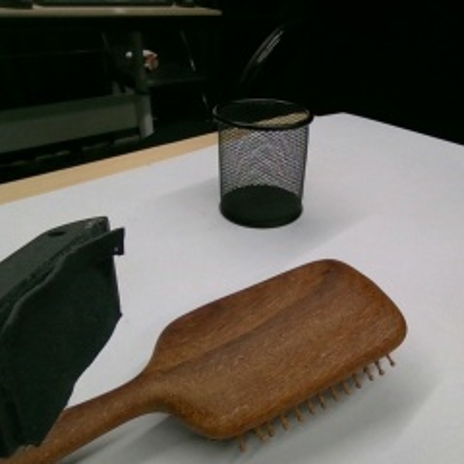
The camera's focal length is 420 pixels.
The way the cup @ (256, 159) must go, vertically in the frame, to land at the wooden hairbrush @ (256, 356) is down.
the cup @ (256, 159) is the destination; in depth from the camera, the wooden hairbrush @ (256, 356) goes farther
